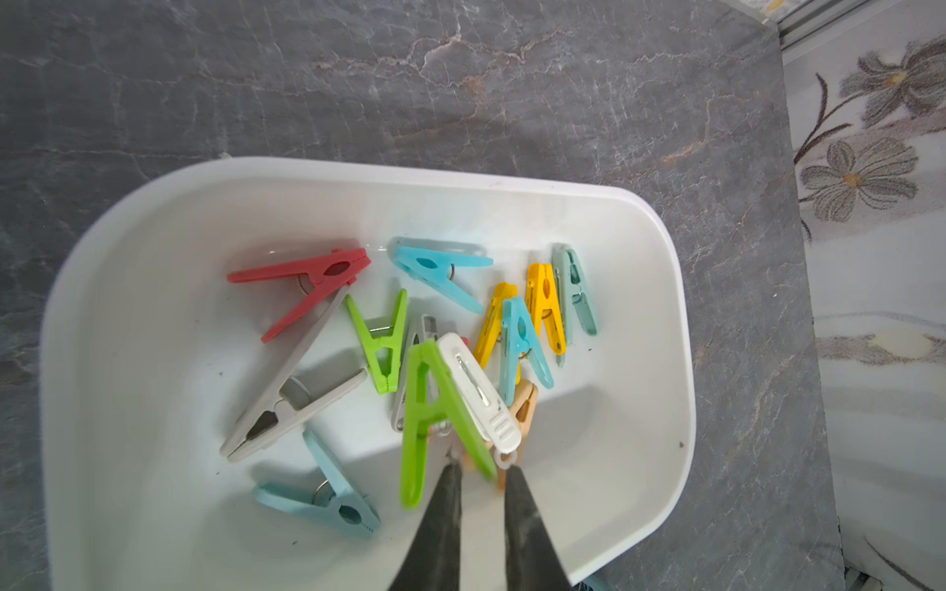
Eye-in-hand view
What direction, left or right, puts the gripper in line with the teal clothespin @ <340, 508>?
I'd say left.
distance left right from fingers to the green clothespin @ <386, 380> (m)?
I'd say 0.045 m to the left.
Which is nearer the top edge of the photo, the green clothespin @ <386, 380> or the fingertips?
The green clothespin @ <386, 380> is closer to the top edge than the fingertips.
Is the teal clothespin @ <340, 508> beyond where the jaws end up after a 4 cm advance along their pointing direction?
no
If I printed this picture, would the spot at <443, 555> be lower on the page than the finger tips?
Yes.
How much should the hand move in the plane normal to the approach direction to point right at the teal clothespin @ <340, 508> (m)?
It's 0.063 m to the left and 0.061 m down in the gripper's frame.
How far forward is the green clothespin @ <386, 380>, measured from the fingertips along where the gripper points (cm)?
Estimated 6.2 cm.
